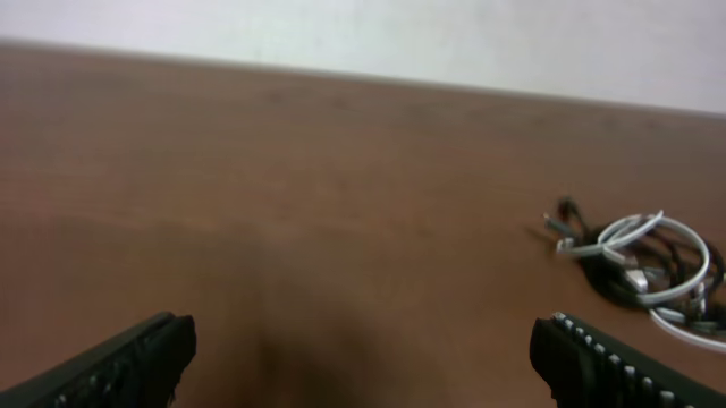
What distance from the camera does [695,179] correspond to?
49.4 cm

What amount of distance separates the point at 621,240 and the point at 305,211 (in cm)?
28.0

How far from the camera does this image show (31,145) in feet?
1.155

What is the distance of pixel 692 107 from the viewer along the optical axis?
0.684 metres

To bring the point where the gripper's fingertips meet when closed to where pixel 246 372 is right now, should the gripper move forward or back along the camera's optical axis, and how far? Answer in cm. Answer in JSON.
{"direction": "forward", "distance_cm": 12.9}

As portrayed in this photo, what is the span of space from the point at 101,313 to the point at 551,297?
333mm

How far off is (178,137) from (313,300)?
25.2 cm

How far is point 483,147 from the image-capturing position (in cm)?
47.4

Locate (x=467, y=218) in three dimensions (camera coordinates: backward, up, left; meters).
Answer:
(-0.364, -0.013, -0.100)

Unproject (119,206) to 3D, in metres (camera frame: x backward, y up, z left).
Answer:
(-0.310, -0.002, 0.209)

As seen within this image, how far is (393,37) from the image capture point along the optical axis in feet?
1.817

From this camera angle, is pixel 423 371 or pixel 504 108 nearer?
pixel 423 371

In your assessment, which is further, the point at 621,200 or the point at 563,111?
the point at 563,111

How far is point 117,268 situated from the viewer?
10.44 inches

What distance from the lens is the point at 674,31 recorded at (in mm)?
585

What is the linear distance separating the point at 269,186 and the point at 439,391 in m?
0.231

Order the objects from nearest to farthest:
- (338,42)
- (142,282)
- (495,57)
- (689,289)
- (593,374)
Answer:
(593,374), (142,282), (689,289), (338,42), (495,57)

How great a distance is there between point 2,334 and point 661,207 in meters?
0.608

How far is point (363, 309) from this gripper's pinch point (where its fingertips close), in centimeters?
17.9

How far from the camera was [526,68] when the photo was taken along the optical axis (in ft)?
1.983

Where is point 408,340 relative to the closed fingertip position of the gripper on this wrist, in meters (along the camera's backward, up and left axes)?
(-0.161, -0.061, -0.031)

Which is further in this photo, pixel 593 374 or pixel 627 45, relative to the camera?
pixel 627 45

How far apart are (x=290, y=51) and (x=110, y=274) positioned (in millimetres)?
413

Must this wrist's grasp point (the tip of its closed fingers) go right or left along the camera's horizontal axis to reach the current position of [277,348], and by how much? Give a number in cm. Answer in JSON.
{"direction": "left", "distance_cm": 5.6}

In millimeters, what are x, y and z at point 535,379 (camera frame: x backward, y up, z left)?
(-248, -118, -115)

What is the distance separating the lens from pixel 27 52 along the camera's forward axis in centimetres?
49.2

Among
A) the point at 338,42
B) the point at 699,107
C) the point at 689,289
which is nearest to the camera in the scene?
the point at 689,289
